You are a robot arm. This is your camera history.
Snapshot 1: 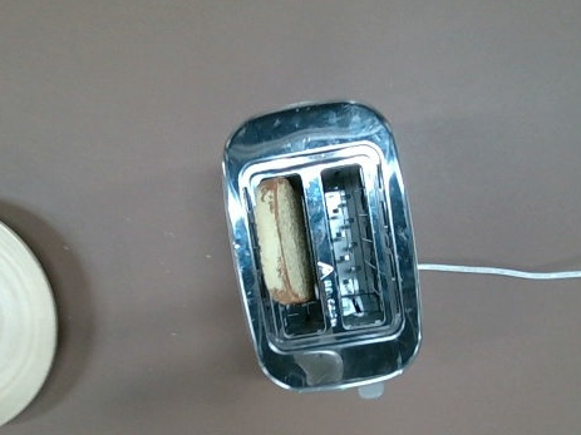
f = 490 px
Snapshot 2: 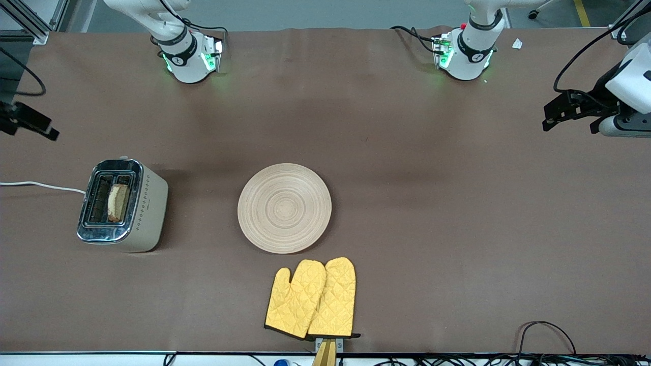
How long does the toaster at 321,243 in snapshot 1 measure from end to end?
close to 24.7 cm

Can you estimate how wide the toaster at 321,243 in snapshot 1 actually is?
It measures about 15.4 cm.

